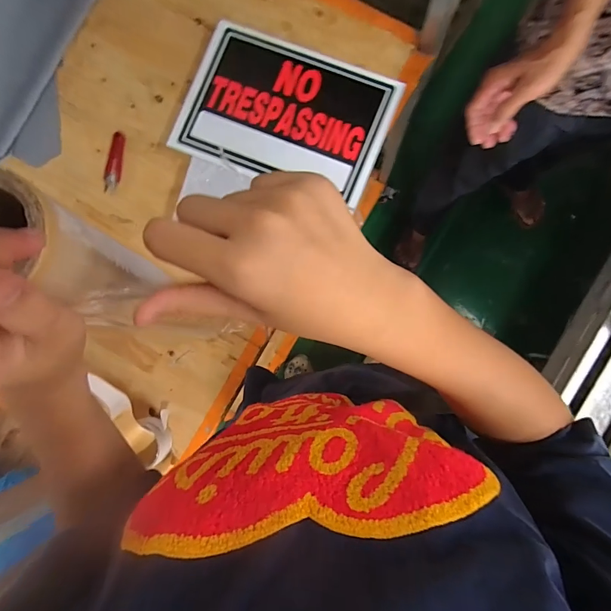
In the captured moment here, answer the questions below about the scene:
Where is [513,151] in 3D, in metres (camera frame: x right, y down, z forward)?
(0.450, -0.334, 0.814)

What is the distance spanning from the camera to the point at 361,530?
0.637ft

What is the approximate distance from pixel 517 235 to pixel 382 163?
2.120 feet

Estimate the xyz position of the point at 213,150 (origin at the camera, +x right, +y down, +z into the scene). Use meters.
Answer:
(-0.162, -0.275, 0.667)

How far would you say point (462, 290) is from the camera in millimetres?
1509

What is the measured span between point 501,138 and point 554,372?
0.384 meters

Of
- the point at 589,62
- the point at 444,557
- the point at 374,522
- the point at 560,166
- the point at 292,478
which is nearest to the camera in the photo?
the point at 444,557

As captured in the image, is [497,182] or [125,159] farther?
[497,182]

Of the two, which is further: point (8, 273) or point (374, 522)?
point (374, 522)

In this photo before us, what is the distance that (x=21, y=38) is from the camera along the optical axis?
0.769m

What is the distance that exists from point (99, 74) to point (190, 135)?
0.266 metres

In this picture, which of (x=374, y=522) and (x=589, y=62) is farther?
(x=589, y=62)

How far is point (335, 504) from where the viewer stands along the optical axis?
0.206 meters

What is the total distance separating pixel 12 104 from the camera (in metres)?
0.753

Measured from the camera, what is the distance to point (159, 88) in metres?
0.736

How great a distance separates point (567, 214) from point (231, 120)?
1.314 m

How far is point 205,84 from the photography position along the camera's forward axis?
0.681 meters

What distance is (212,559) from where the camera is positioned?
0.184m

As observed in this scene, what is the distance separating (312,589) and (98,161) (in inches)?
31.24

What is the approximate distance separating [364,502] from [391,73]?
0.747 m

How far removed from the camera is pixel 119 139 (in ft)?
2.369

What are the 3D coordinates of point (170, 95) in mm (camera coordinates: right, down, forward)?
(-262, -410, 733)

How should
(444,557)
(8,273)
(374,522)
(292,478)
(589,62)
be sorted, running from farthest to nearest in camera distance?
(589,62) → (292,478) → (374,522) → (444,557) → (8,273)
